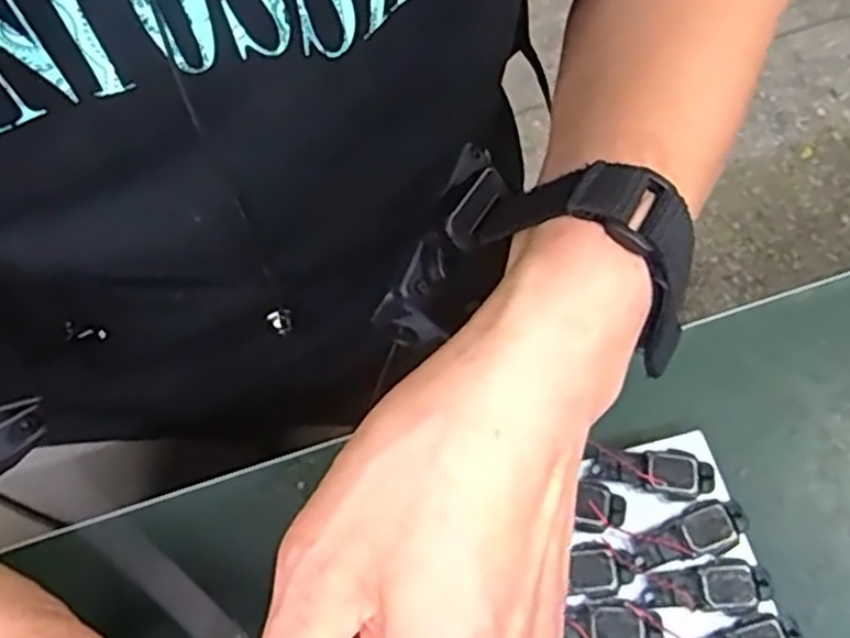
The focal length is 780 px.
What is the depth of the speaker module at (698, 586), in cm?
24.5
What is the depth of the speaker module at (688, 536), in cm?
25.2
